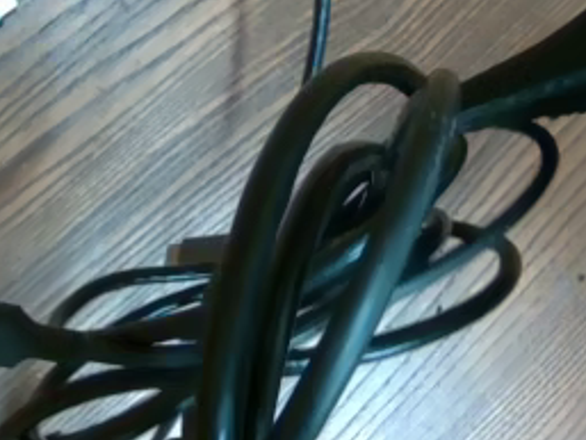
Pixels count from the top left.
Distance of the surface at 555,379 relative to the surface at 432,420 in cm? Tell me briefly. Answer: Approximately 7.3 centimeters.
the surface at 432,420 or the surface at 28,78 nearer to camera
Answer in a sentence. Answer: It's the surface at 28,78.
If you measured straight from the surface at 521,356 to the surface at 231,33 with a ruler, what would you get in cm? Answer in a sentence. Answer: They're about 21.7 centimeters apart.
